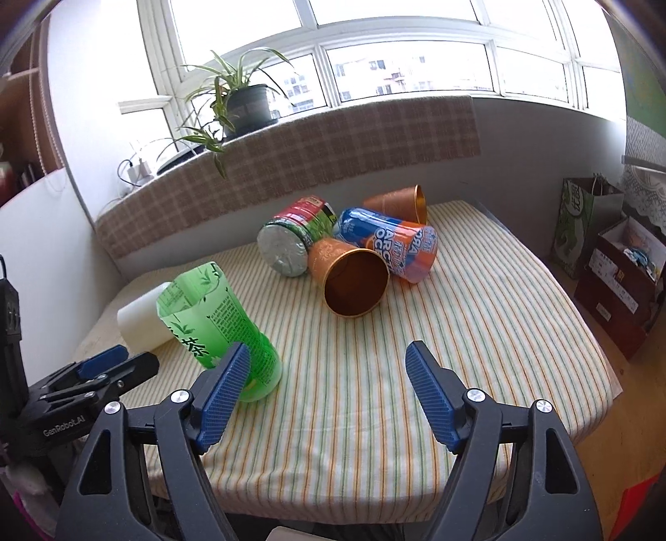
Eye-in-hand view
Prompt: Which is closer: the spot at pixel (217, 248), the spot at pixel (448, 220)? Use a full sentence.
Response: Of the spot at pixel (217, 248) and the spot at pixel (448, 220), the lower depth value goes to the spot at pixel (448, 220).

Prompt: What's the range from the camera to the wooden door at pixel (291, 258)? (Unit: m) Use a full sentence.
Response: I don't see any wooden door in this image.

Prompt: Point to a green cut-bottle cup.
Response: (220, 328)

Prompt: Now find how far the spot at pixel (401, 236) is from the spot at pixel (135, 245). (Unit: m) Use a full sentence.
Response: The Euclidean distance from the spot at pixel (135, 245) to the spot at pixel (401, 236) measures 0.621 meters.

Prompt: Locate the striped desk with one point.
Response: (478, 333)

